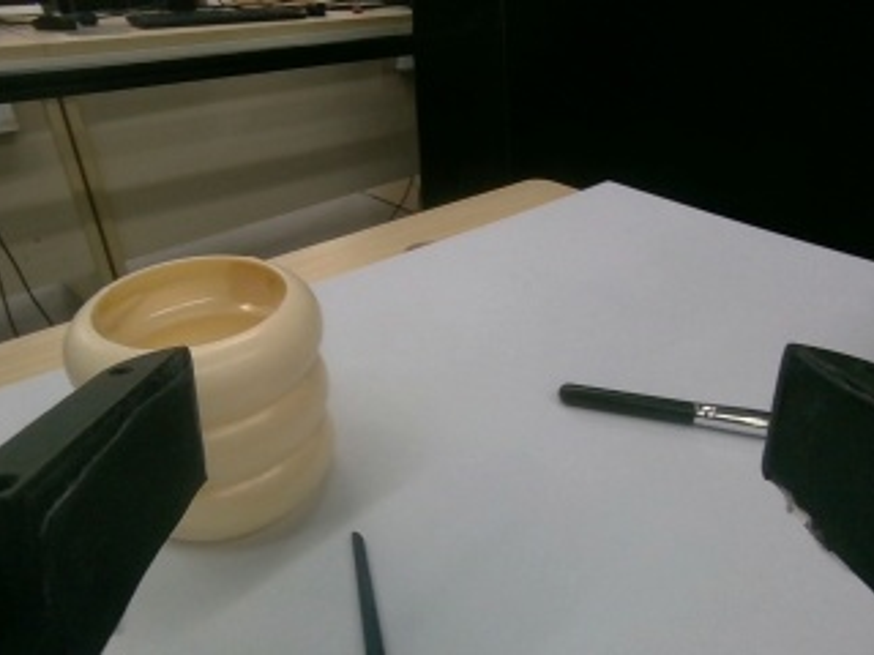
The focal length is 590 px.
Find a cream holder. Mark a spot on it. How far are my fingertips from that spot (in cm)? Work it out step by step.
Where the fingertips would meet: at (473, 366), depth ≈ 11.4 cm
Cream holder: at (225, 307), depth ≈ 29.1 cm
Ahead = object depth − fingertip depth = 29.1 − 11.4 = 17.7 cm
Right of the fingertips ≈ -10.7 cm
Down from the fingertips ≈ -1.7 cm
Distance = √(ahead² + right² + down²) = √(17.7² + (-10.7)² + (-1.7)²) = 20.8 cm
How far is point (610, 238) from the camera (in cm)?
53.8
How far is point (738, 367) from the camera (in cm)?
37.3
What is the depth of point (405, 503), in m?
0.280
